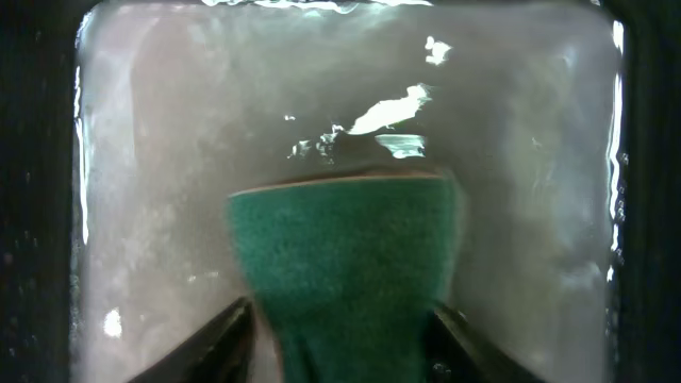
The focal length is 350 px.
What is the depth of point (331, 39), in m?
0.106
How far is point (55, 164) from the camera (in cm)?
10.5
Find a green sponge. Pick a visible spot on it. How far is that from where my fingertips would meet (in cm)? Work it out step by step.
Where the fingertips would meet: at (336, 317), depth: about 9.5 cm
Green sponge: at (344, 239), depth: about 8.8 cm
Forward = object depth - fingertip depth = 8.8 - 9.5 = -0.7 cm
Right of the fingertips: about 0.2 cm
Down from the fingertips: about -2.2 cm
Straight-line distance = sqrt(forward^2 + right^2 + down^2) = sqrt((-0.7)^2 + 0.2^2 + (-2.2)^2) = 2.3 cm
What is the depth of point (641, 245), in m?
0.100
